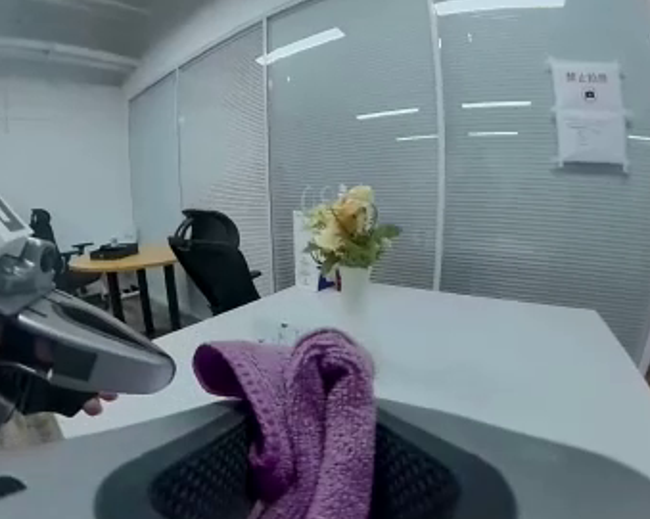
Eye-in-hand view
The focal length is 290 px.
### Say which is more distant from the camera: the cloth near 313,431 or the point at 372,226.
point at 372,226

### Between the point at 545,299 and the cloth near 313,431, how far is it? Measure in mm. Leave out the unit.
1394

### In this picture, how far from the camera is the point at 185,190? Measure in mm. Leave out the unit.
2231

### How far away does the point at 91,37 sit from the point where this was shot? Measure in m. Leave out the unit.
1.952

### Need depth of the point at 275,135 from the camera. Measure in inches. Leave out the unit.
65.4

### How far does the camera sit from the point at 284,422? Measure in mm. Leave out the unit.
78

